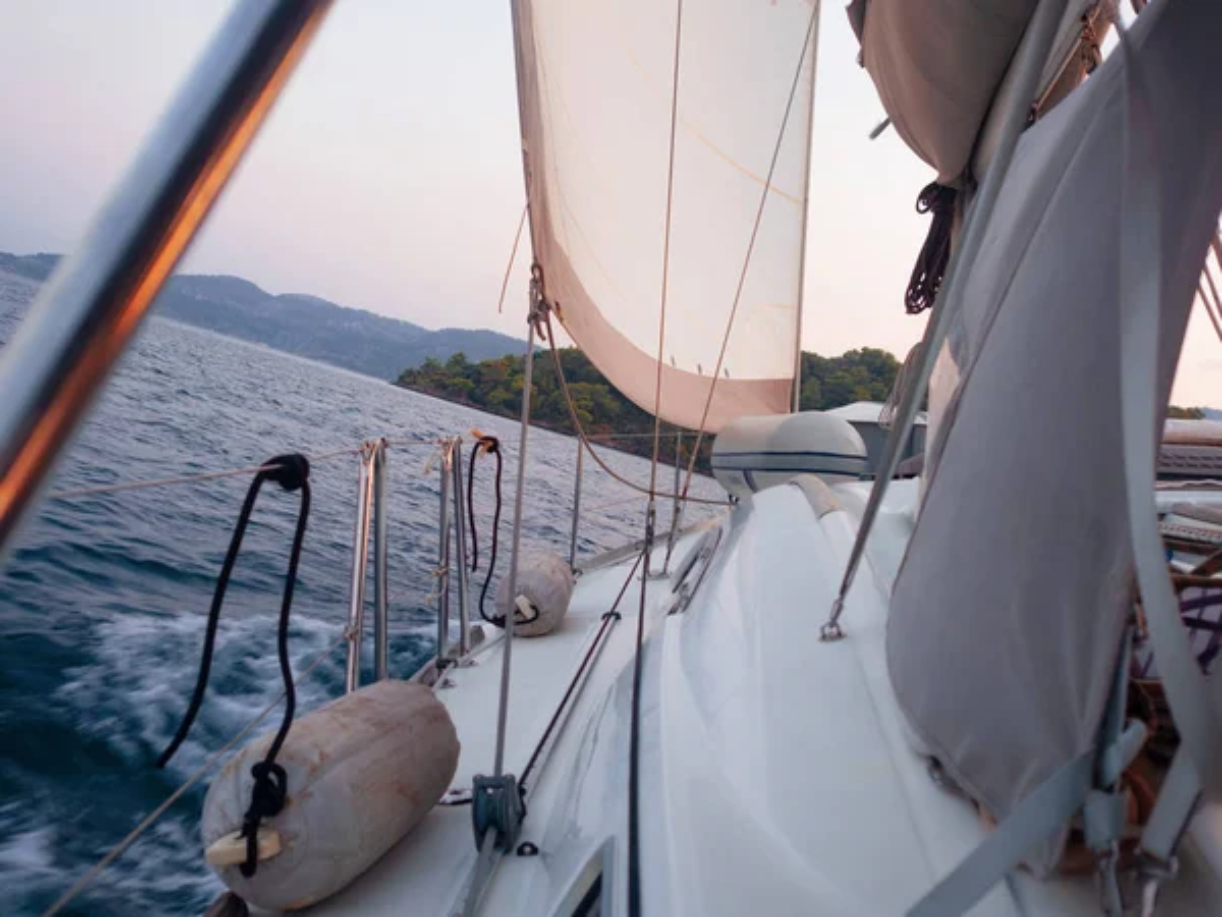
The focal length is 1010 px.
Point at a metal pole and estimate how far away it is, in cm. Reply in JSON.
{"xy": [359, 569], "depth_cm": 216.9}
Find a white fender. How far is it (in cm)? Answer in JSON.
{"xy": [536, 594], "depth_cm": 304.2}
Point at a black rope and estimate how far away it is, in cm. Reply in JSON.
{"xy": [263, 769], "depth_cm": 152.8}
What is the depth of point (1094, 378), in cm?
106.8
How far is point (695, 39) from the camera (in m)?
3.69
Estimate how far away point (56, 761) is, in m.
2.61
